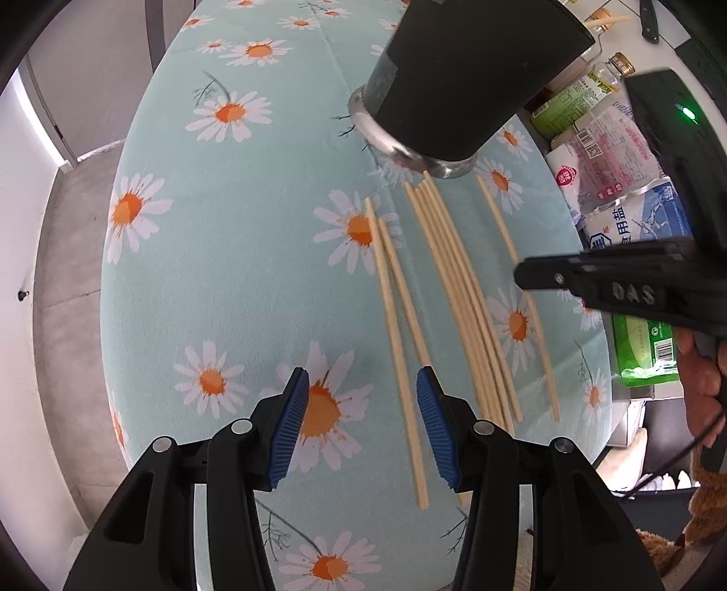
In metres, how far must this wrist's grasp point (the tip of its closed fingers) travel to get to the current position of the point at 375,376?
0.02

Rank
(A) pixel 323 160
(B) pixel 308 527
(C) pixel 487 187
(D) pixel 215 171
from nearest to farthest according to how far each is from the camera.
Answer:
(B) pixel 308 527 < (D) pixel 215 171 < (A) pixel 323 160 < (C) pixel 487 187

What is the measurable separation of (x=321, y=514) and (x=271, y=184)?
191mm

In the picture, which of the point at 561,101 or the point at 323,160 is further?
the point at 561,101

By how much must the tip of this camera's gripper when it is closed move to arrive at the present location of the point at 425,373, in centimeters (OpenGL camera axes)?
(2.6, 0.6, 1.7)

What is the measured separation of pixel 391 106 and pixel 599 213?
27.5 centimetres

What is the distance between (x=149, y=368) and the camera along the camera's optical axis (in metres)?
0.11

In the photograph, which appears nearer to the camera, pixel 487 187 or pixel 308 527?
pixel 308 527

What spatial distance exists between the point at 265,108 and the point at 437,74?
0.12 metres

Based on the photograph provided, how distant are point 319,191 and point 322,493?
6.79 inches

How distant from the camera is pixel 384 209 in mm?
171

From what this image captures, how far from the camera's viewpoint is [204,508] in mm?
101

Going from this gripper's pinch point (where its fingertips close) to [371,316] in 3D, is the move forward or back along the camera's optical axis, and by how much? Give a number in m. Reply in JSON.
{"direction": "forward", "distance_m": 0.023}

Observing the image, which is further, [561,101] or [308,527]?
[561,101]

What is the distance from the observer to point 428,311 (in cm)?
16.6

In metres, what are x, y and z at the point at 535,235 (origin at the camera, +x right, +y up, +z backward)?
(0.159, 0.065, -0.224)

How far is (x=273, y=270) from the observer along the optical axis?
141mm

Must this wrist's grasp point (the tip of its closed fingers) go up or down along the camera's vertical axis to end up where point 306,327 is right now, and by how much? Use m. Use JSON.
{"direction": "up", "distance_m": 0.023}

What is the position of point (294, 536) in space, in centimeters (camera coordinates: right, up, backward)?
(-3.9, -12.7, -11.2)

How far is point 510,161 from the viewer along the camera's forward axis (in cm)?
24.0

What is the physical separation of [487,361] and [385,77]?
203 mm

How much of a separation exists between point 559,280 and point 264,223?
0.17 metres

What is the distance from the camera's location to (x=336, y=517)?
0.401 ft

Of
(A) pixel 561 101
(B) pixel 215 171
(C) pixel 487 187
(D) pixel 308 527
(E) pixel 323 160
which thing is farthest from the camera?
(A) pixel 561 101

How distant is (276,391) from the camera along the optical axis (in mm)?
129

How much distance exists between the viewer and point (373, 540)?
0.407ft

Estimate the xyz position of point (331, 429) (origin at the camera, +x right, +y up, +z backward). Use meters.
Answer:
(-0.017, -0.064, -0.134)
